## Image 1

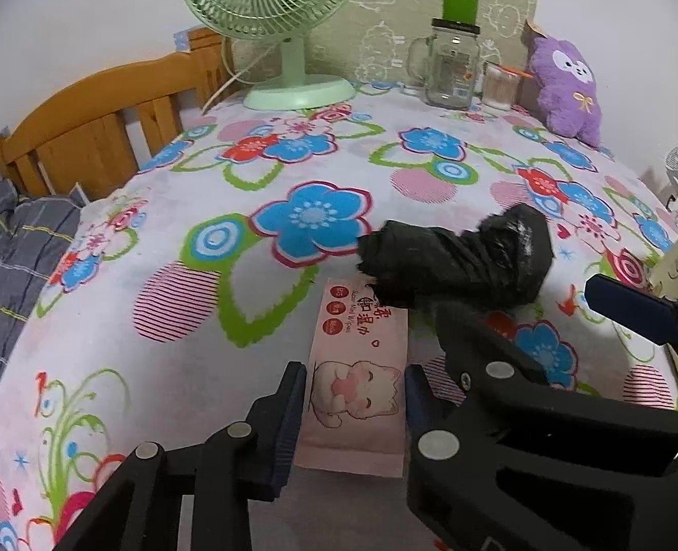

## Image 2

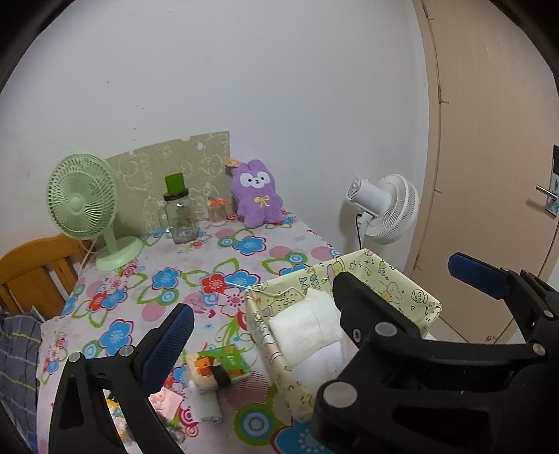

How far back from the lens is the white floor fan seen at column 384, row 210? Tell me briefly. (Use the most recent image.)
About 29.2 inches from the camera.
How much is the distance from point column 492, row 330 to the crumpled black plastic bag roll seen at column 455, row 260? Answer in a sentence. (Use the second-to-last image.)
The distance is about 2.4 inches.
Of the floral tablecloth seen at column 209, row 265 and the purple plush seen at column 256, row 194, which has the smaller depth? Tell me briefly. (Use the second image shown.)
The floral tablecloth.
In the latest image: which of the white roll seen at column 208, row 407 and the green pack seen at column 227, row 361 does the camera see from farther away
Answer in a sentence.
The green pack is the farther one.
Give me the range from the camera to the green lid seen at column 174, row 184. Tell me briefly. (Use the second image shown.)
Close to 19.5 inches.
